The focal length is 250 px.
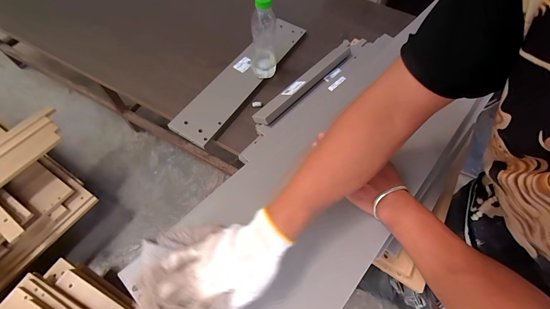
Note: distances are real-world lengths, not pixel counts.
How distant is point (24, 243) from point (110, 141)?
21.96 inches

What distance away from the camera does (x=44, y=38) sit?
0.85m

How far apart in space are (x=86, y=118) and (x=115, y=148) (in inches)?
10.88

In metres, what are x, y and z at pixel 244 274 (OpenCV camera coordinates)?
(-0.038, 0.147, 0.311)

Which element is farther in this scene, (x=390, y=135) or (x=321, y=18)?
(x=321, y=18)

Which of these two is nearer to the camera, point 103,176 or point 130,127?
point 103,176

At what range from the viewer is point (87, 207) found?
103.8 centimetres

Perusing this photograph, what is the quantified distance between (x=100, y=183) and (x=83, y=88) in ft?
1.62

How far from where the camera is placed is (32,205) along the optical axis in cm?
96.1

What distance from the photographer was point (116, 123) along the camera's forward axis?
142.6 cm

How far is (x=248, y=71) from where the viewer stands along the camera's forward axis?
767 millimetres

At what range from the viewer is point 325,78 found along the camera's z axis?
2.115 ft

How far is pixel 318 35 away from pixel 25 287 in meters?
1.29

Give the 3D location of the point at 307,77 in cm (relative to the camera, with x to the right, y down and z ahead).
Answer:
(8.2, -19.2, 62.8)

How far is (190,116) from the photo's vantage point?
2.192ft

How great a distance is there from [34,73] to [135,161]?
836mm

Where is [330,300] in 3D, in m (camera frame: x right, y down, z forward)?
(0.083, 0.216, 0.376)

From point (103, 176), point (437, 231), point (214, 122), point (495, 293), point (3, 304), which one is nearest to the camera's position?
point (495, 293)

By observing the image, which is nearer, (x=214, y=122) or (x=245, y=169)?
(x=245, y=169)

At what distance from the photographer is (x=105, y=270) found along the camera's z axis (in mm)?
1072

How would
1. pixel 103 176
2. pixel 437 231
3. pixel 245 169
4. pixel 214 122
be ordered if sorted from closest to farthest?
pixel 437 231 → pixel 245 169 → pixel 214 122 → pixel 103 176

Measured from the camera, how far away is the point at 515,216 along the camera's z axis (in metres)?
0.32

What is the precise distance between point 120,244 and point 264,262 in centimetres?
107.0
